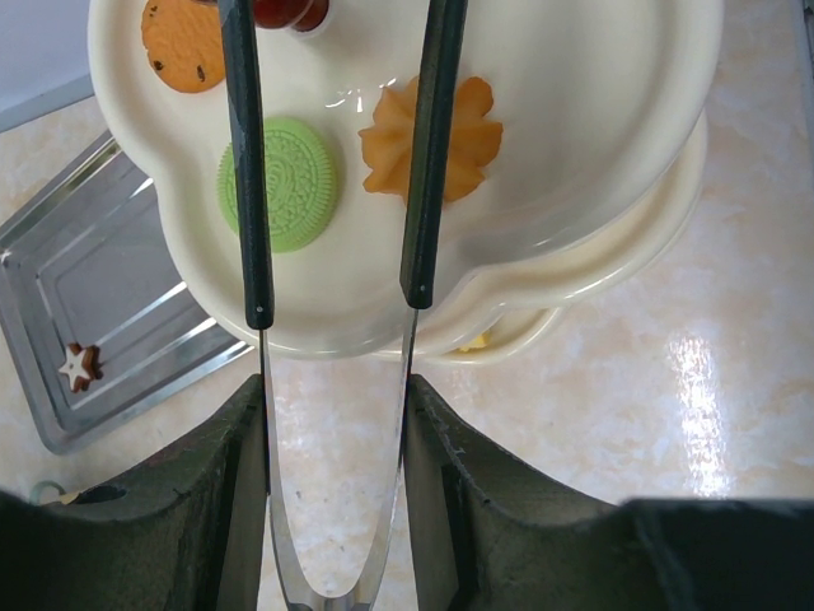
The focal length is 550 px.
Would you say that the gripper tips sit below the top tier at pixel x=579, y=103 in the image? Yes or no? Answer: Yes.
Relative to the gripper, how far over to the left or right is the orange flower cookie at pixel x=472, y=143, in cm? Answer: Close to 3.8cm to the right.
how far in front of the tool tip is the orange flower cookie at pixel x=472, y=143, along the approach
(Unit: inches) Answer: The orange flower cookie at pixel x=472, y=143 is 2.2in ahead.
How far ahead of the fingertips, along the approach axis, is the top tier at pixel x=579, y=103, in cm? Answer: Looks like 5.6cm.
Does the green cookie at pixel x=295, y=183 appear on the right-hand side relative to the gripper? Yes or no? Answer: no
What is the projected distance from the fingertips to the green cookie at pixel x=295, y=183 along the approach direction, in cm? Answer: 6.7cm or so.
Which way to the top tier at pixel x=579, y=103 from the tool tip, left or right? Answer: The answer is right.
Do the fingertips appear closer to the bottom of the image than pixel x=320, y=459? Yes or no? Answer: No.
